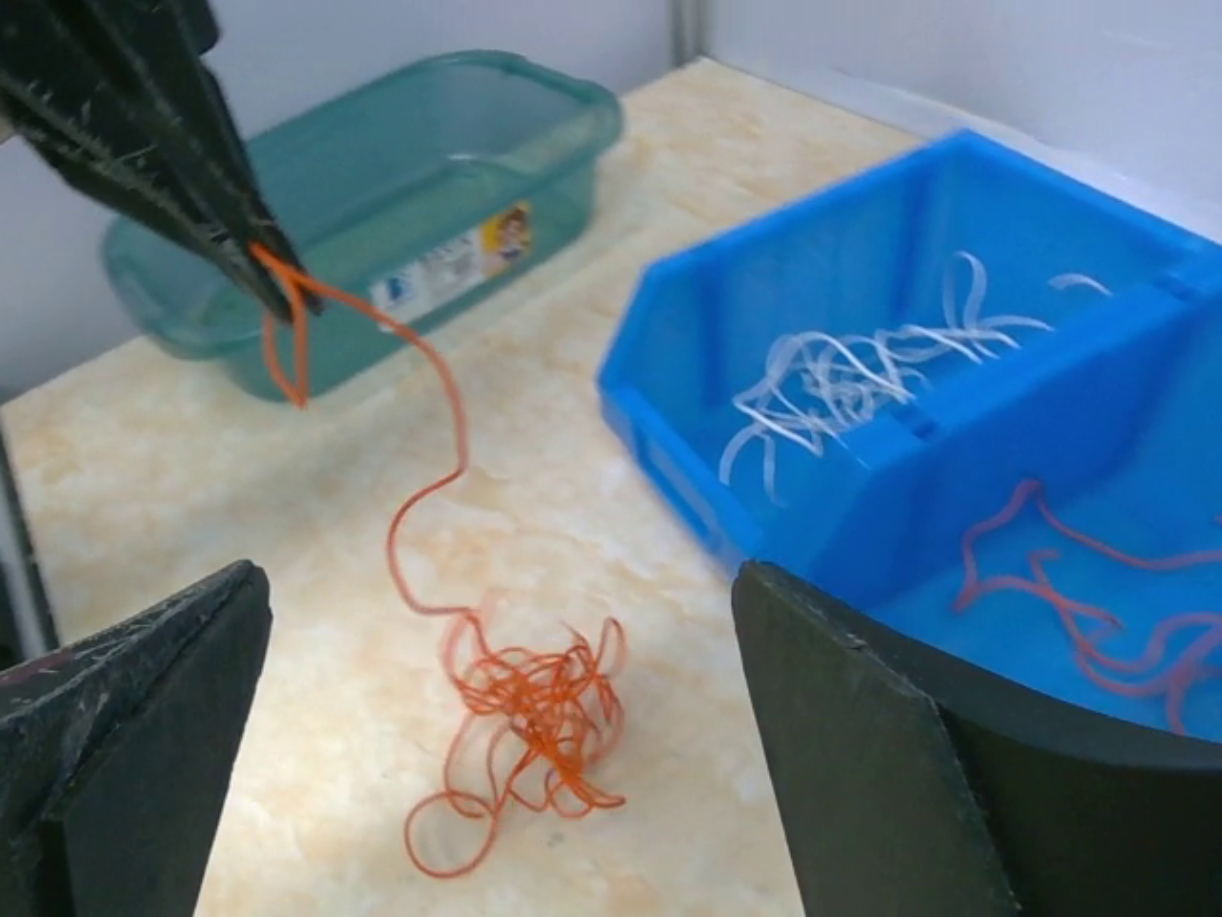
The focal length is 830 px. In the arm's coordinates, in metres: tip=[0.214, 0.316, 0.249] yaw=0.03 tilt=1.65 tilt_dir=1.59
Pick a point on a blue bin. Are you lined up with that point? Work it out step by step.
Blue bin: at (1154, 409)
Where the gripper would land if lowered vertically: below the picture
Error right in the picture ≈ 0.274 m
Error up in the picture ≈ 0.194 m
Picture right, in the arm's axes = (cos(yaw), sin(yaw)) = (cos(0.03), sin(0.03)) = (1.000, 0.030)
Picture up, in the arm's axes = (-sin(yaw), cos(yaw)) = (-0.030, 1.000)
Move = error right * picture right + error up * picture up = 0.274 * (1.000, 0.030) + 0.194 * (-0.030, 1.000) = (0.268, 0.202) m
Goal = tip + move = (0.214, 0.316) + (0.268, 0.202) = (0.482, 0.518) m
Length of the move = sqrt(0.268^2 + 0.202^2) = 0.336 m
Lined up (within 0.02 m)? 0.336 >= 0.02, so no
